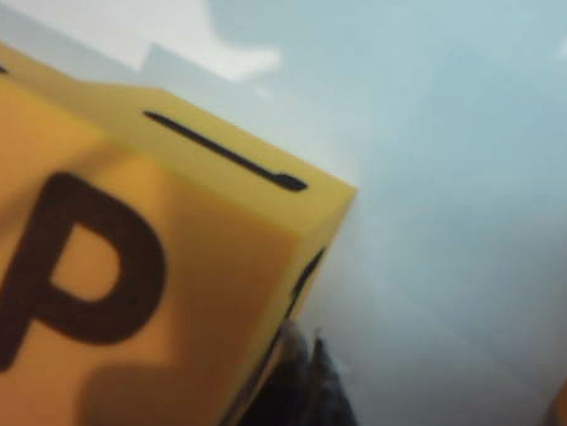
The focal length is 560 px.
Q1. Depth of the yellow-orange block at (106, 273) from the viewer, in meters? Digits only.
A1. 0.077

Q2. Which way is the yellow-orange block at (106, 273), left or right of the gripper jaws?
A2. left

